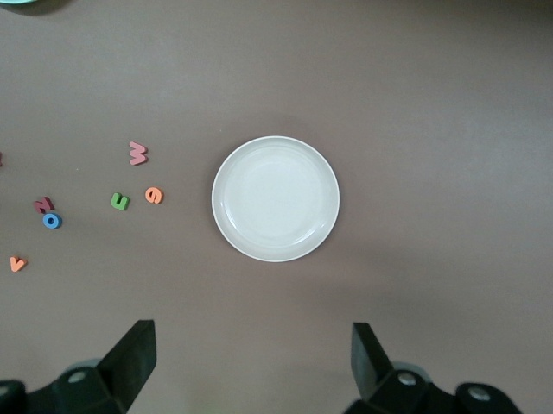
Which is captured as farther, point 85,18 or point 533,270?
point 533,270

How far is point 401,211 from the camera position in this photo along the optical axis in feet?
1.80

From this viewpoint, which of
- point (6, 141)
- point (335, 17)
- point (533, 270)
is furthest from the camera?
point (533, 270)

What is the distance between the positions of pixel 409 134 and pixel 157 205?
419 millimetres

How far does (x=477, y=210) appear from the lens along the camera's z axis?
547mm

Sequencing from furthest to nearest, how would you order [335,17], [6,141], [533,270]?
[533,270]
[6,141]
[335,17]

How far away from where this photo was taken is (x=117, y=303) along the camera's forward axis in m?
0.58

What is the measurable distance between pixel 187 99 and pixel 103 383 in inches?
18.63

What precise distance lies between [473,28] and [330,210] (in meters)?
0.35

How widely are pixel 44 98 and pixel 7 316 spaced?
15.12 inches

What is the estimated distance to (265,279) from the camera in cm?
56.9

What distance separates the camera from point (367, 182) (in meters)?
0.54

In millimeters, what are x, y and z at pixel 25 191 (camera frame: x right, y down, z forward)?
(-414, -27, 542)

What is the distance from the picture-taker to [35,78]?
51.0 cm

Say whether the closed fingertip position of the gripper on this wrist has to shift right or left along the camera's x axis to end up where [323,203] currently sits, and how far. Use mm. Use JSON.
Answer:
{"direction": "right", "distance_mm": 82}

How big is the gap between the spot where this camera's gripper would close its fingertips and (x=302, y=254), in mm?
379

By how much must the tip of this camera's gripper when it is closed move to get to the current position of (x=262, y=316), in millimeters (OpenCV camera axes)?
(-18, 128, 418)

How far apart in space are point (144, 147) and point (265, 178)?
0.20 meters

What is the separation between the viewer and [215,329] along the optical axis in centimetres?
58.8

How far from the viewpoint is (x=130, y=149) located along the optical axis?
52.9 centimetres

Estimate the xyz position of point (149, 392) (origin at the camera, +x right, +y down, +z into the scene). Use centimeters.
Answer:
(-23.8, 34.2, 61.2)

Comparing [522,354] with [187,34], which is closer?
[187,34]

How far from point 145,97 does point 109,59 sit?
7.7 cm

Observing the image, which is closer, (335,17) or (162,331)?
(335,17)

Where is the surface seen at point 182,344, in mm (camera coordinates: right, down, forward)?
(-171, 243, 593)

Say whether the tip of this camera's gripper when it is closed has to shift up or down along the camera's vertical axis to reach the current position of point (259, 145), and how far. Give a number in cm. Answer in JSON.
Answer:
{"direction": "up", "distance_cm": 15.7}

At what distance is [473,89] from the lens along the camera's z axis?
20.18 inches
